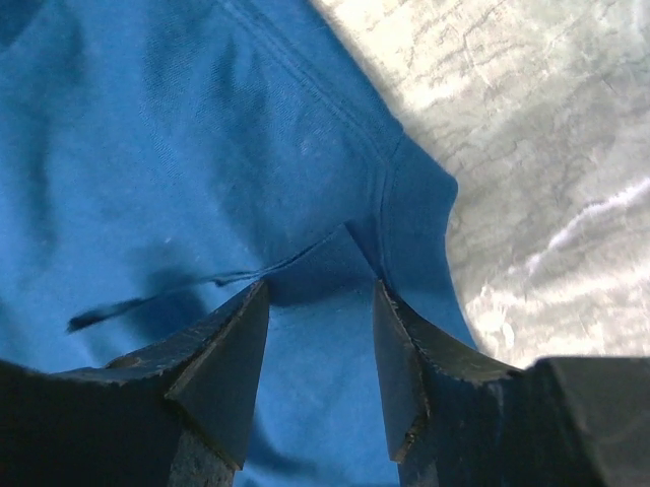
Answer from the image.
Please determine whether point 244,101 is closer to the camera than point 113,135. yes
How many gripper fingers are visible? There are two gripper fingers visible.
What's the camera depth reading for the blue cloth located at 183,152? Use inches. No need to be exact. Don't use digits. six inches
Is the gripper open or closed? Partly open.
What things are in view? A blue cloth, a pale, shiny, creased surface and two black gripper fingers are in view.
